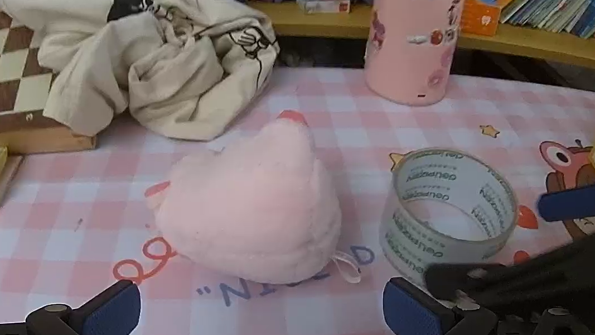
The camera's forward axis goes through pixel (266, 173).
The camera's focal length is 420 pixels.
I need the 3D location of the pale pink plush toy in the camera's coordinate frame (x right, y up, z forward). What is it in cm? (-0.4, -1.2, 19.5)
